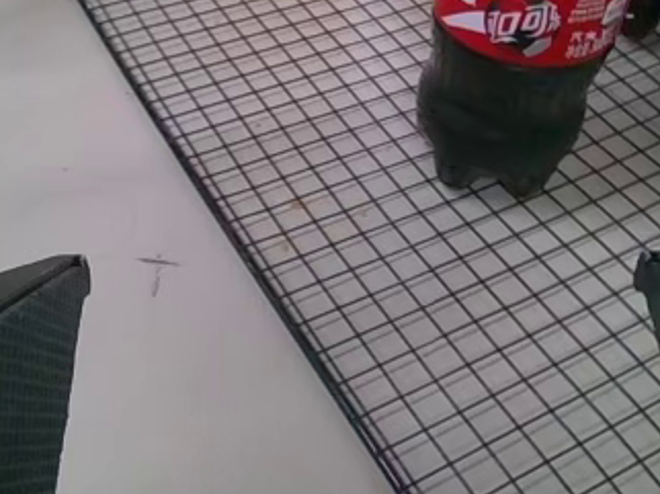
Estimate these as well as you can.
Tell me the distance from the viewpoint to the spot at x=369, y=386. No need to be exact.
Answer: 25 cm.
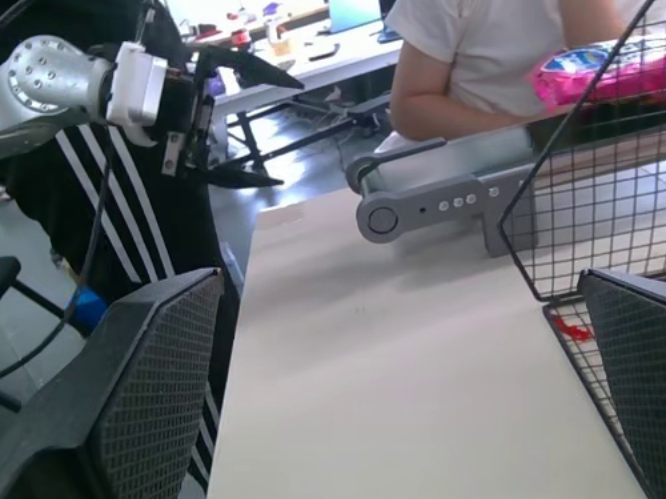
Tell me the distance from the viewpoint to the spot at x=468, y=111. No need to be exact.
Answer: 84 cm.
